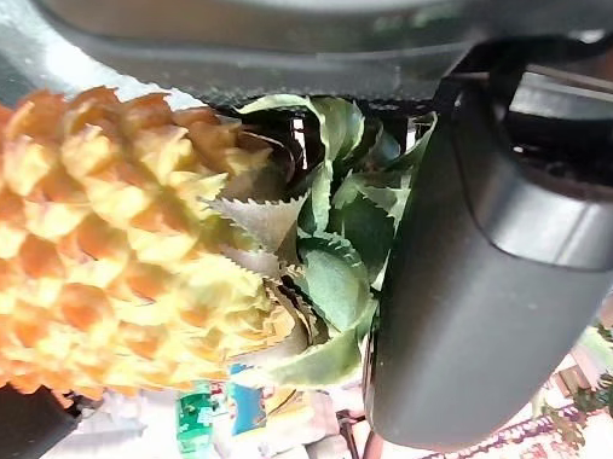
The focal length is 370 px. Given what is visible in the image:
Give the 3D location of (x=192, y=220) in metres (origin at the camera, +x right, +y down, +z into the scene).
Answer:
(-0.022, -0.002, 0.076)

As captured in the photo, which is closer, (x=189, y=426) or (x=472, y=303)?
(x=472, y=303)

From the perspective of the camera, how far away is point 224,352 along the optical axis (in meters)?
0.093

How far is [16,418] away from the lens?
16.7cm

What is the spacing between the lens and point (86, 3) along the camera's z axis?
46 mm

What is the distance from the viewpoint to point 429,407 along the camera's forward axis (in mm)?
78

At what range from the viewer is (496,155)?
4.7cm

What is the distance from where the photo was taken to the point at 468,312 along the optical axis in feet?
0.190

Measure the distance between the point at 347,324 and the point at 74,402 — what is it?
158 millimetres

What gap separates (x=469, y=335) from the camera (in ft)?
0.201

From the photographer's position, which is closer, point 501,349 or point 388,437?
point 501,349

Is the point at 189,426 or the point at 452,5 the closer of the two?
the point at 452,5

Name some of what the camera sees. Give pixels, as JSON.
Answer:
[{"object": "leaves", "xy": [335, 272]}]

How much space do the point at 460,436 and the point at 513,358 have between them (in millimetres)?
33

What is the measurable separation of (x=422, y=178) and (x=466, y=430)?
0.061m

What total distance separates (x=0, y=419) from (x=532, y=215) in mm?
211

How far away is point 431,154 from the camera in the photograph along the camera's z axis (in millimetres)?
63

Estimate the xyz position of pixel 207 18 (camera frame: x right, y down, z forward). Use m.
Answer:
(-0.012, -0.026, 0.046)
